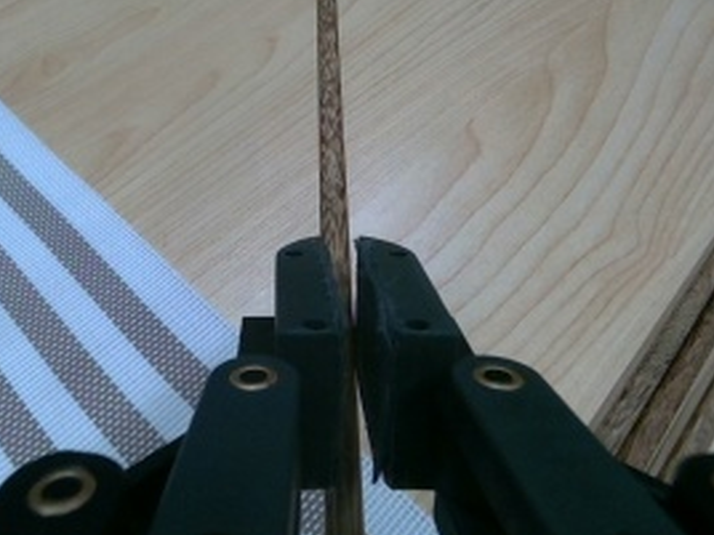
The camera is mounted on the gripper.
Compute the depth of the spot at pixel (91,27) in camera coordinates. 25.2 cm from the camera.
Identify whichever of the spot at pixel (704,41) and the spot at pixel (680,365) lies farther from the camera. My answer is the spot at pixel (704,41).
Tell me if the spot at pixel (590,139) is nearer to the camera than 40 cm. Yes
Report the depth value at the spot at pixel (147,291). It's roughly 18.0 cm from the lens.
